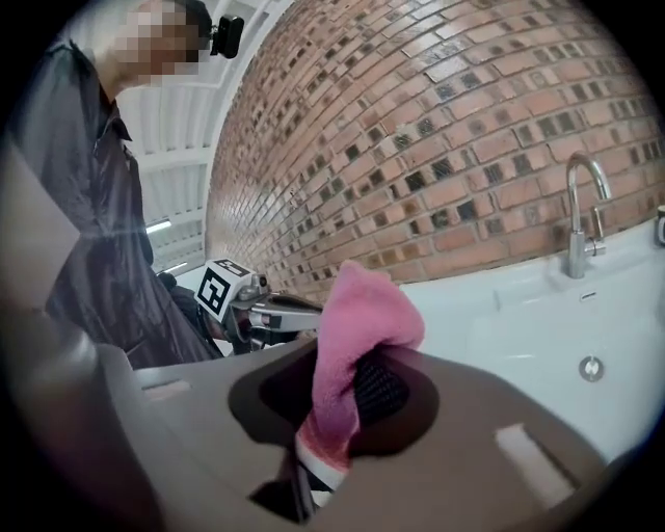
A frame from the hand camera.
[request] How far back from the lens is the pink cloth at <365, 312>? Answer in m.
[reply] 0.085
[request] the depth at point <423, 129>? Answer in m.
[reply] 0.303
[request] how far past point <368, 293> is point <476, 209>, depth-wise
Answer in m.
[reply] 0.211
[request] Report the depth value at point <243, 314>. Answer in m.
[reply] 0.186
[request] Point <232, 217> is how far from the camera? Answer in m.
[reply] 1.377
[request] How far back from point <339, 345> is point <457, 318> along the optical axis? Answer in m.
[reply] 0.223
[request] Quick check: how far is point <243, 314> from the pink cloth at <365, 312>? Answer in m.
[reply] 0.176
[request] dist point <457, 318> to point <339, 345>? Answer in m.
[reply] 0.373
